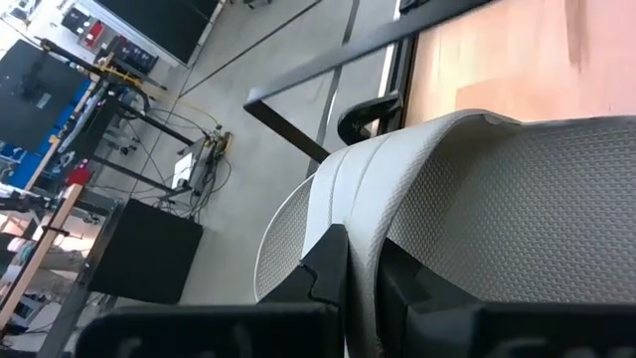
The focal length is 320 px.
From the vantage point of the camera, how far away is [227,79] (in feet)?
11.643

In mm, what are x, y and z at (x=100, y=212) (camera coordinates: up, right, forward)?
(-224, -1627, 2361)

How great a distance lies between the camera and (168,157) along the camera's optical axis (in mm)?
3324

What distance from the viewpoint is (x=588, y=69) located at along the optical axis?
23.1 centimetres

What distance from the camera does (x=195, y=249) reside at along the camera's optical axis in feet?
7.647

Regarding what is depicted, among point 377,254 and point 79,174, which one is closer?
point 377,254

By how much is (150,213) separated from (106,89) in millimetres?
985

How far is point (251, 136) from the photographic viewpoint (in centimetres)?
254.1

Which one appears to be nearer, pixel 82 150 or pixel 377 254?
pixel 377 254

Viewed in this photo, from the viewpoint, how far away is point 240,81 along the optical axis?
3231 millimetres

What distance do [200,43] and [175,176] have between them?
3.065m

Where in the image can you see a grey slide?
(477, 219)

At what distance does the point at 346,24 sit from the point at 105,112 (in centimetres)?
187.9

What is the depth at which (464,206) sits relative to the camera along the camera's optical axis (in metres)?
0.132

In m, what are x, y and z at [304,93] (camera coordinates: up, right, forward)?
(0.619, -0.114, 2.270)

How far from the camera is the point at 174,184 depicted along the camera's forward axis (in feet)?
9.319

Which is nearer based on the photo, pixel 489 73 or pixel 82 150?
pixel 489 73

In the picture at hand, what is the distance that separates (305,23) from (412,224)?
9.751 feet
